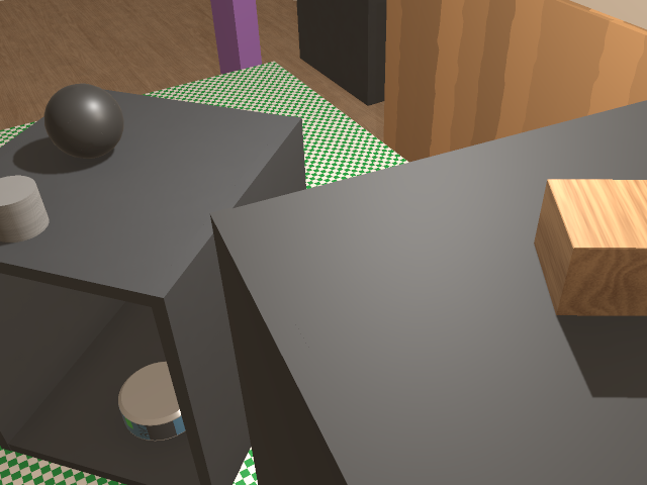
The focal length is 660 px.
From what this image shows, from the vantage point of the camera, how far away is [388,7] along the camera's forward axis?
5.159ft

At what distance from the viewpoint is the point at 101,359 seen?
0.801 m

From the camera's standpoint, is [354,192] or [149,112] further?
[149,112]

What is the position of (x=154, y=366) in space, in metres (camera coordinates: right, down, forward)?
(-0.186, 0.136, 0.743)

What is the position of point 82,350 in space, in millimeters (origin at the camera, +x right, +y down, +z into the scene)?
(-286, 128, 807)

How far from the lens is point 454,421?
9.80 inches

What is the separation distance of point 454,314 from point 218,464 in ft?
1.356

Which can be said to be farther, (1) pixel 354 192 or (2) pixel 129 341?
(2) pixel 129 341

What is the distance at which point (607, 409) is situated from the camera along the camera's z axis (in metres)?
0.250

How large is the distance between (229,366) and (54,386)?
27.2 centimetres

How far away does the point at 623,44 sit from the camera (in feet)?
3.424

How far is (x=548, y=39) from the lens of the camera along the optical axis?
1.176 meters

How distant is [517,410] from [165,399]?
1.718ft

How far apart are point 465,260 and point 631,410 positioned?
0.104 m

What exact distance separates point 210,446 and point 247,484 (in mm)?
97

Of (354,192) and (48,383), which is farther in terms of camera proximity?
(48,383)

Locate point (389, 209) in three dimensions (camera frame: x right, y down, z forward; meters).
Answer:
(0.036, -0.018, 0.357)

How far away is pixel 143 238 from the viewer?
1.737ft

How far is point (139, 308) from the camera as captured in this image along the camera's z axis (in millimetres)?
866

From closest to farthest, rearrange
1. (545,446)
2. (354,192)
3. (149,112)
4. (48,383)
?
(545,446) → (354,192) → (149,112) → (48,383)

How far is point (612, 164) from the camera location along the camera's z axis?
0.385m

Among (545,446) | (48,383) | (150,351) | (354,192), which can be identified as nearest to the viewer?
(545,446)

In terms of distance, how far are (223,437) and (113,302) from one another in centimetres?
29.8
